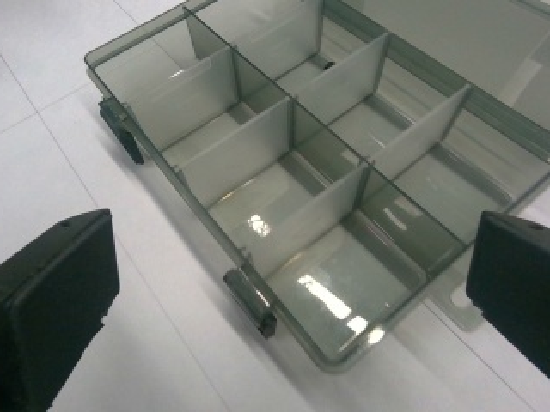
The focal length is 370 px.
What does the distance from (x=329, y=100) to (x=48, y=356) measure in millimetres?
169

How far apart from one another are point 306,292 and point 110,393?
3.71 inches

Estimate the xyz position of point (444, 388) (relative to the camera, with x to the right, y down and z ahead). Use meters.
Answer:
(0.067, 0.072, 0.150)

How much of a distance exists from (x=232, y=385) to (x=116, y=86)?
17.1cm

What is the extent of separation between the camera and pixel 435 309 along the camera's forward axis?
16.5 centimetres

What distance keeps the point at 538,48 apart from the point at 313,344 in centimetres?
23.4

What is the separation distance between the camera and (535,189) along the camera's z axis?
5.63 inches

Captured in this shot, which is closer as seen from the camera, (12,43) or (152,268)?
(152,268)

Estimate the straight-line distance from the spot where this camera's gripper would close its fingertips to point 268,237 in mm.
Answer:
30

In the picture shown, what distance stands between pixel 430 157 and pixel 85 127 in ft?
0.660

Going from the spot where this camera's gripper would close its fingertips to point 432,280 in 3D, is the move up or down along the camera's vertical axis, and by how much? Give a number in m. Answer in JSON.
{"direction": "down", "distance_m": 0.019}

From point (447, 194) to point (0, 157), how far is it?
25.4 cm

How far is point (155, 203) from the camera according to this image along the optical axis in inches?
7.73

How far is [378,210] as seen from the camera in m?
0.168

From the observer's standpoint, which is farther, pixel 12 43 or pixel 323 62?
pixel 12 43

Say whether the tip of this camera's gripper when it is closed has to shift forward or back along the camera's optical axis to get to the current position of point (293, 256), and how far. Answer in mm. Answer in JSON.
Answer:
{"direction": "forward", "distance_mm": 63}

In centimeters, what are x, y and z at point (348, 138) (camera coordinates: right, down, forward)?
(4.0, -3.8, 20.9)

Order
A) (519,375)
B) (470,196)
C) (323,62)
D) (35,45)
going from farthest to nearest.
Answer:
(35,45), (323,62), (470,196), (519,375)

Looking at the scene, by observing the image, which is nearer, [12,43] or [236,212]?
[236,212]

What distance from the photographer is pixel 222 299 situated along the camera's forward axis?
0.562 feet

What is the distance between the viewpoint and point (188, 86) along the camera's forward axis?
19.0 centimetres

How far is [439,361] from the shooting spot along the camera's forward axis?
0.155 m

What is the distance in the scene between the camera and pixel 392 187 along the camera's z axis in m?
0.148

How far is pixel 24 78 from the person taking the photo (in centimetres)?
24.8

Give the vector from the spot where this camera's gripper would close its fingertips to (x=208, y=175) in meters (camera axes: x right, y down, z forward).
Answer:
(-0.034, -0.020, 0.059)

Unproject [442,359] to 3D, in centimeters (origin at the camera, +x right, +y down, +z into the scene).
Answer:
(6.8, 6.3, 15.5)

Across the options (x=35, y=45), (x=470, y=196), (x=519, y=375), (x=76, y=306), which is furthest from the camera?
(x=35, y=45)
